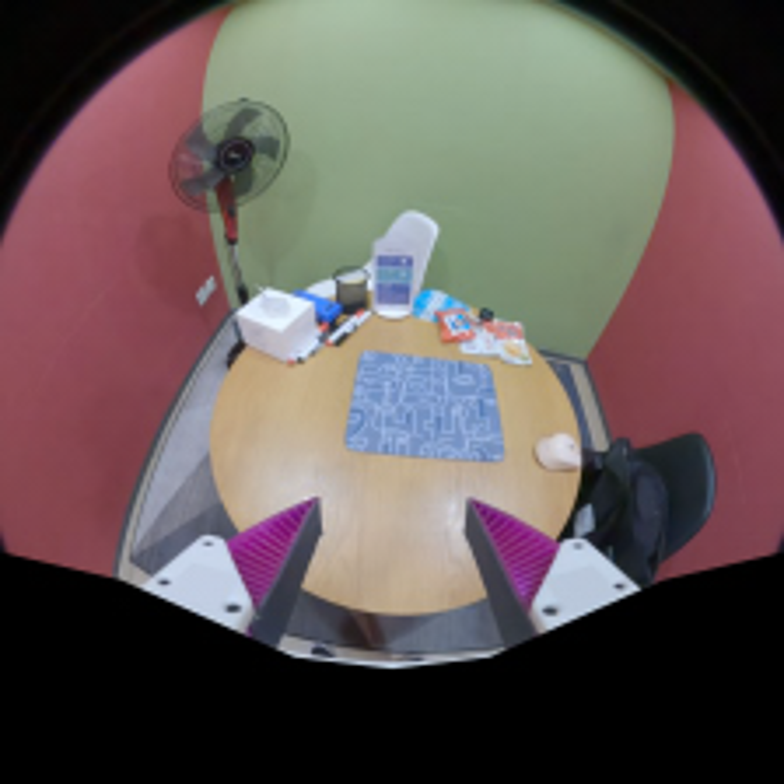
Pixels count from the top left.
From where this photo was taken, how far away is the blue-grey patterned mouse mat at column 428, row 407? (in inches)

24 in

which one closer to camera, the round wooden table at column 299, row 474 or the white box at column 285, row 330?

the round wooden table

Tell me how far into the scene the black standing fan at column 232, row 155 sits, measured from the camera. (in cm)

64 cm

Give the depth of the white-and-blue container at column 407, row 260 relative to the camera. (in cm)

67 cm

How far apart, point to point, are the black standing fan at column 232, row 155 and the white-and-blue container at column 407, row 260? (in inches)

28 in

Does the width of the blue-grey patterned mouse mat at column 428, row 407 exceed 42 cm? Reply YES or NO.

NO

